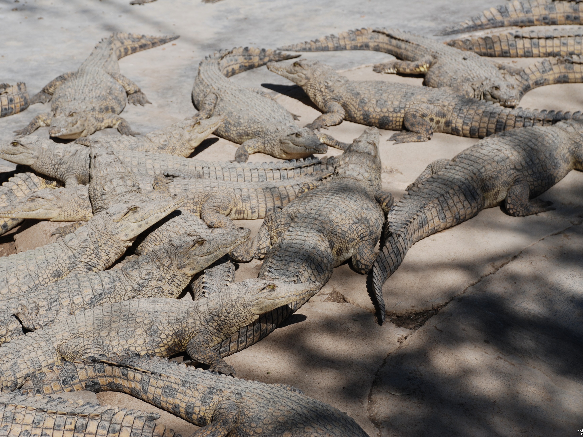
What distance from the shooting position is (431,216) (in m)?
4.87

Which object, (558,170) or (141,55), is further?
(141,55)

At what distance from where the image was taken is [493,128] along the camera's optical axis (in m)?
6.24

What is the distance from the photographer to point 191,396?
127 inches

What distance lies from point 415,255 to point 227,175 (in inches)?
80.2

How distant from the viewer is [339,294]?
4.37m

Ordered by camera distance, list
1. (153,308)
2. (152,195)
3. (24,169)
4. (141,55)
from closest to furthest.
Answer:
(153,308) < (152,195) < (24,169) < (141,55)

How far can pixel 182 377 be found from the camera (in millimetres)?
3281

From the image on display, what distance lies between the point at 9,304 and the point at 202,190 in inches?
76.7

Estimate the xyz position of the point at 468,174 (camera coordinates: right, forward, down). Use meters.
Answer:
(1.69, 5.12, -0.42)

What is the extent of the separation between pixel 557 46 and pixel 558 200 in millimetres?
3863

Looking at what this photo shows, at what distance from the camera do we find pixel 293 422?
9.60 feet

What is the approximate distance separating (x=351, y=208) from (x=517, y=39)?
205 inches

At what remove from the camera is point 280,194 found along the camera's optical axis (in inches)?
205

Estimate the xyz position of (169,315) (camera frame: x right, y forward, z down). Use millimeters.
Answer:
(-878, 3825, 700)

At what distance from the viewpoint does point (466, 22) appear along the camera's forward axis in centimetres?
892

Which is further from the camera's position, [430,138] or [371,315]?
[430,138]

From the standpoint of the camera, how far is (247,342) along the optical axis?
3827 millimetres

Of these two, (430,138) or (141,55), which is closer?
(430,138)

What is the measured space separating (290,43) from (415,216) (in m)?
4.98

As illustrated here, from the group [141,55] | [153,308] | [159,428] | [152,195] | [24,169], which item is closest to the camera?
[159,428]

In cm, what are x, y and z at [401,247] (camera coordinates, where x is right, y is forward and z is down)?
(94, 458, 25)

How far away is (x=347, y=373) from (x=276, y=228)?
159 centimetres
